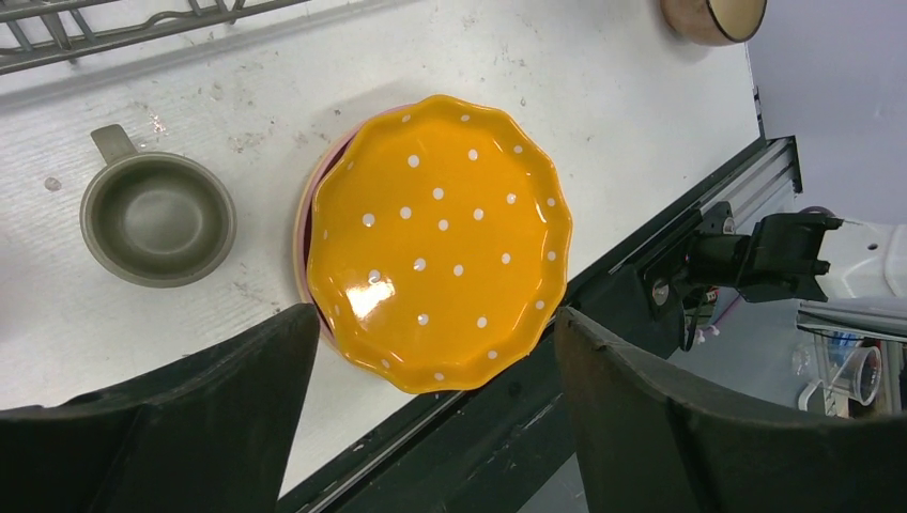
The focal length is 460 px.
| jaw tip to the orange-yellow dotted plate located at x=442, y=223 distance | 17.3 cm. |
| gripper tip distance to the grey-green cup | 20.2 cm. |
